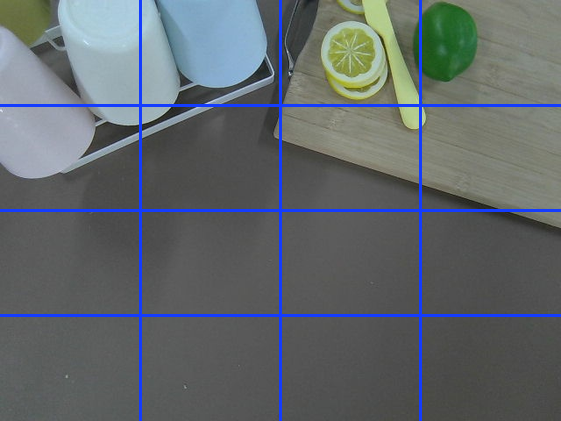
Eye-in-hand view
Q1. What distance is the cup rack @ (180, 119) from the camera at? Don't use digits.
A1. thirty-nine centimetres

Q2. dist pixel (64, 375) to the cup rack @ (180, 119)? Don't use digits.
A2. twenty-six centimetres

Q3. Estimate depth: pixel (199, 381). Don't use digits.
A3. thirty-eight centimetres

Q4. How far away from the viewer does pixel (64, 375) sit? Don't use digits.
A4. thirty-eight centimetres

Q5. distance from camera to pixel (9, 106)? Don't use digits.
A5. twenty-five centimetres

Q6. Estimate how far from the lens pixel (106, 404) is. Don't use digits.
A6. thirty-eight centimetres

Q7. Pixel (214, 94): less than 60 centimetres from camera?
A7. yes

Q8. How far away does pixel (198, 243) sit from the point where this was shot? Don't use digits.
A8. thirty-nine centimetres

